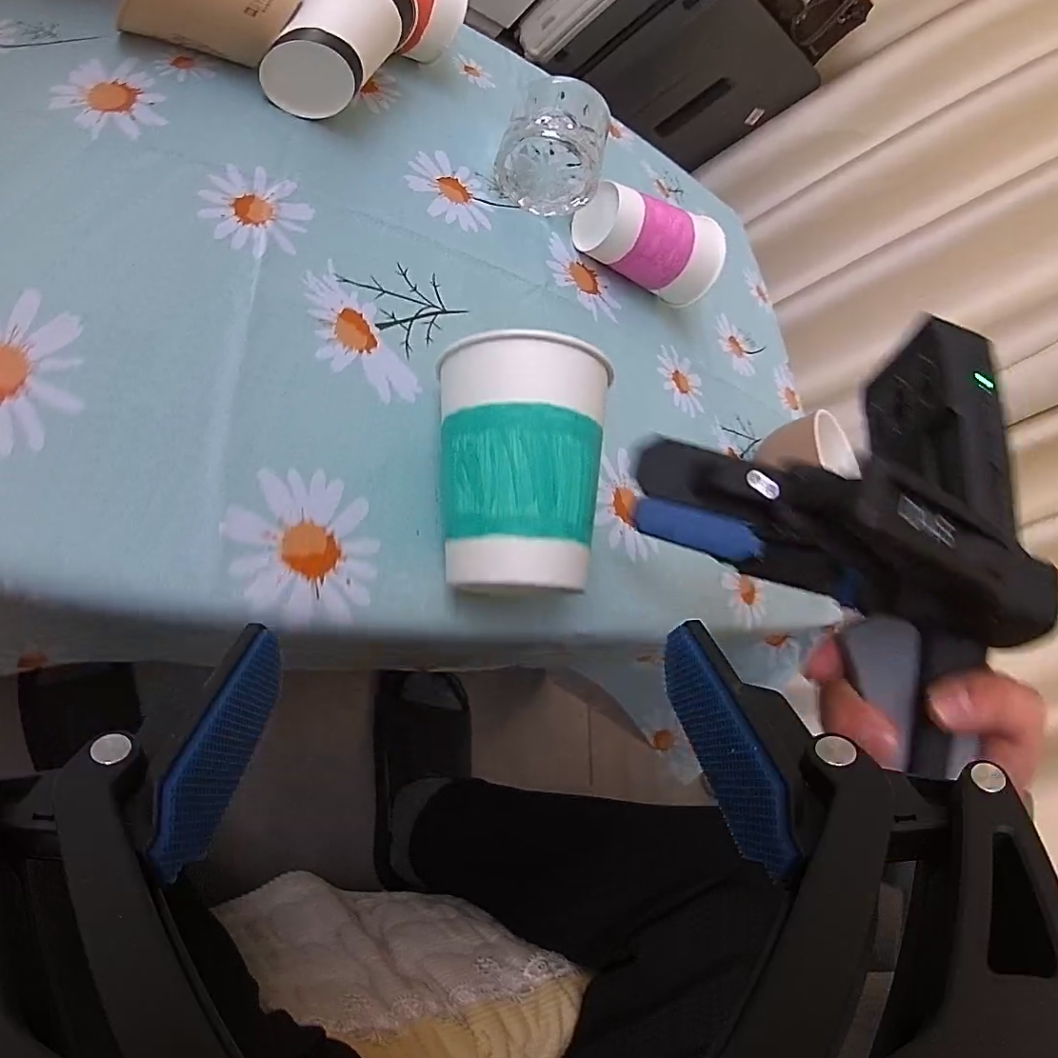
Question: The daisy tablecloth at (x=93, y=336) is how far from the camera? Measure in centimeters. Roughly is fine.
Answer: 18 cm.

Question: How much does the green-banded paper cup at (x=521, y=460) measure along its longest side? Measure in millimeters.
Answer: 94 mm.

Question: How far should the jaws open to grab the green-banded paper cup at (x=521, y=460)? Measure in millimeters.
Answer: 62 mm.

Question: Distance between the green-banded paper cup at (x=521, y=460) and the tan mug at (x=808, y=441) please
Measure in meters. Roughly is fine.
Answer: 0.28 m.

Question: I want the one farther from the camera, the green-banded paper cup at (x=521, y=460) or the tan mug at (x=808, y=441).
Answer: The tan mug.

